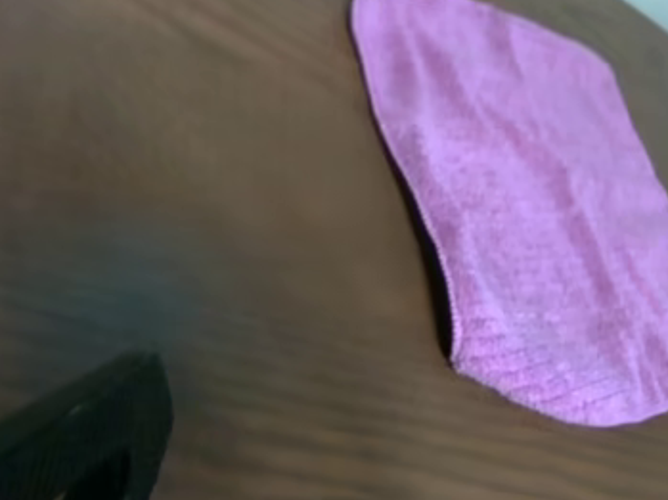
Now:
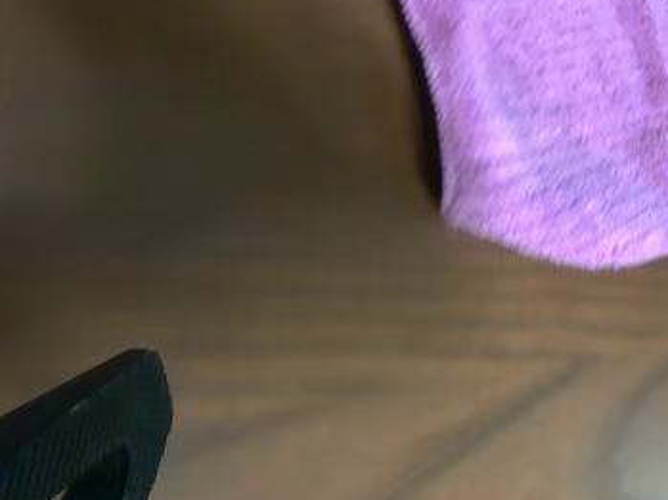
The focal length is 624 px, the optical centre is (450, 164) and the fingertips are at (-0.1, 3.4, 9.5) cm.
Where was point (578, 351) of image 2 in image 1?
[568, 498]
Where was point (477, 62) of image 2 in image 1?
[472, 257]
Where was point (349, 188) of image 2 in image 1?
[386, 335]
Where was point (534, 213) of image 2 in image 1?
[520, 362]
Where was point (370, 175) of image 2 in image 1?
[400, 328]
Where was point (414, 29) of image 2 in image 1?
[429, 230]
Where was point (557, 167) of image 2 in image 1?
[534, 336]
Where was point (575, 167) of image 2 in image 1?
[548, 340]
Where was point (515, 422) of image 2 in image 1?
out of view
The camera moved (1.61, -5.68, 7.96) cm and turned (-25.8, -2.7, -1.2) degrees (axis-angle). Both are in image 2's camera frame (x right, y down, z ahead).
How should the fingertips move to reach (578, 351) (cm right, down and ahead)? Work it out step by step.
In image 1: (568, 498)
Lens distortion: small
With the camera's turn undone = (568, 498) rotated by (25.8, 2.7, 1.2) degrees = (580, 193)
Disparity in y = 193 - 351 = -158 px
Pixels from centre = 193 - 164 = 29 px
Depth = (focal length · move down - pixels from centre · move ahead) / disparity = (624 · (-5.68) - 29 · 7.96) / (-158) = (-3544.32 - 230.84) / (-158) = -3775.16 / (-158) = 23.9 cm
Right of the camera = (x - centre x) · depth / focal length = (578 - 450) · 23.9 / 624 = 4.9 cm
Down from the camera = (y - centre y) · depth / focal length = (351 - 164) · 23.9 / 624 = 7.2 cm
Offset = (right, down, depth) - fingertips = (4.9, 7.2, 23.9) - (-0.1, 3.4, 9.5) = (5.0, 3.8, 14.4) cm
Between the fingers? no
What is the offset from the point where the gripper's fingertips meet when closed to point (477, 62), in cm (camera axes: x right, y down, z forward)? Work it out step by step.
In image 1: (472, 257)
Lens distortion: small
With the camera's turn undone = (472, 257) rotated by (25.8, 2.7, 1.2) degrees = (504, -30)
Disparity in y = -30 - 62 = -92 px
Pixels from centre = -30 - 164 = -194 px
Depth = (focal length · move down - pixels from centre · move ahead) / disparity = (624 · (-5.68) - (-194) · 7.96) / (-92) = (-3544.32 - (-1544.24)) / (-92) = -2000.08 / (-92) = 21.7 cm
Right of the camera = (x - centre x) · depth / focal length = (477 - 450) · 21.7 / 624 = 0.9 cm
Down from the camera = (y - centre y) · depth / focal length = (62 - 164) · 21.7 / 624 = -3.5 cm
Offset = (right, down, depth) - fingertips = (0.9, -3.5, 21.7) - (-0.1, 3.4, 9.5) = (1.0, -6.9, 12.2) cm
Between the fingers? no
